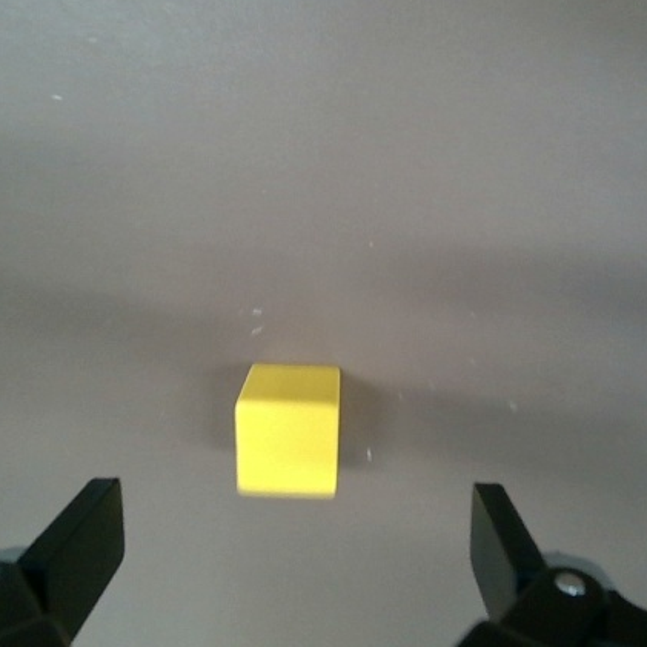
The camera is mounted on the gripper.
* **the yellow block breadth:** 5.0 cm.
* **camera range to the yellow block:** 28.4 cm.
